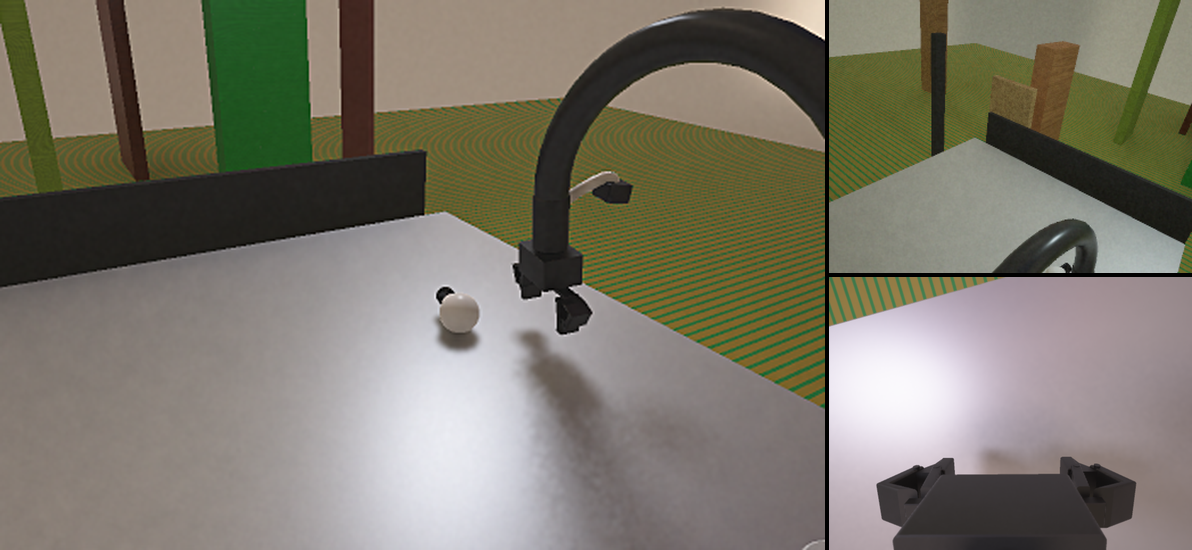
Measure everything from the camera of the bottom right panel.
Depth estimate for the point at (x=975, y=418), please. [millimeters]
188 mm

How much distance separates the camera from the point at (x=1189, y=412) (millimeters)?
188 mm

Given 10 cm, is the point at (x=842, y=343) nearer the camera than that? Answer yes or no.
no

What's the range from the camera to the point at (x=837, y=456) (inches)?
7.5 in

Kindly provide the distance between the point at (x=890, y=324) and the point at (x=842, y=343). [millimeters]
53 mm

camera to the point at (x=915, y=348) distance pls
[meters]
0.181 m

